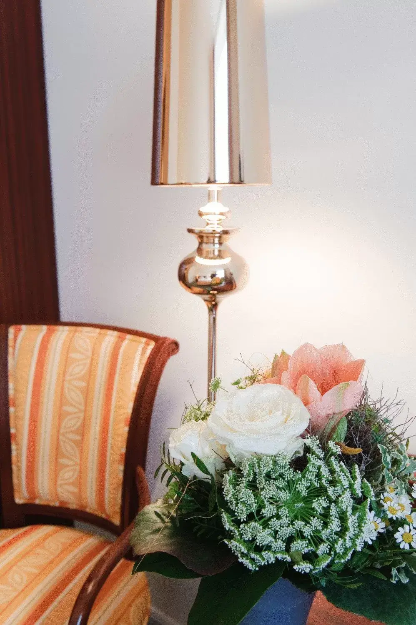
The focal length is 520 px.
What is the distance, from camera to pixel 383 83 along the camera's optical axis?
1.03 metres

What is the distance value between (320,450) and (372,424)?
11 cm

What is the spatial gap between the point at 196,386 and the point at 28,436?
478 mm

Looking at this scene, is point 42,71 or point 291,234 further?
point 42,71

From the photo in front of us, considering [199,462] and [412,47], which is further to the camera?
[412,47]

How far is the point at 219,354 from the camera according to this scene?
139 centimetres

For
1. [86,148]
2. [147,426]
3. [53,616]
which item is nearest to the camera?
[53,616]

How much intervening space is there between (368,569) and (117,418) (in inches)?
33.2

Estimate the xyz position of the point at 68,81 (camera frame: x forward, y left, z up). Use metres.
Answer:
(1.66, 0.44, 0.74)

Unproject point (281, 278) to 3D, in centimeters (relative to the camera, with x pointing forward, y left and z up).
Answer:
(125, -17, 8)

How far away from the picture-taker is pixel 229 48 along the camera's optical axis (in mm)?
856

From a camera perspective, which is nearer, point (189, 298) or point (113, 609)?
point (113, 609)

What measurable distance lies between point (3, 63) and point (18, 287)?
2.29ft

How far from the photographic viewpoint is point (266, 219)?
1247 millimetres

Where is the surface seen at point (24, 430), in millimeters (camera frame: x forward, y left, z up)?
(1425, 502, -322)

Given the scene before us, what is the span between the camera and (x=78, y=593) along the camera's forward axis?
1.14m

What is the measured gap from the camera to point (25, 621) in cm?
107

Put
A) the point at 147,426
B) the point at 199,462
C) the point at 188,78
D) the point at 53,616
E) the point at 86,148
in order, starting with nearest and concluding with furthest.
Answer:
the point at 199,462, the point at 188,78, the point at 53,616, the point at 147,426, the point at 86,148

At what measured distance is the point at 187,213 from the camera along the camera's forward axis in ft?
4.64

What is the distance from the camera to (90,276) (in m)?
1.75

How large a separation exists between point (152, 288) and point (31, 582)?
810 mm

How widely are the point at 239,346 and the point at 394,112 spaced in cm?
65

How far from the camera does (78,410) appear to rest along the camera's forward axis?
4.55 ft
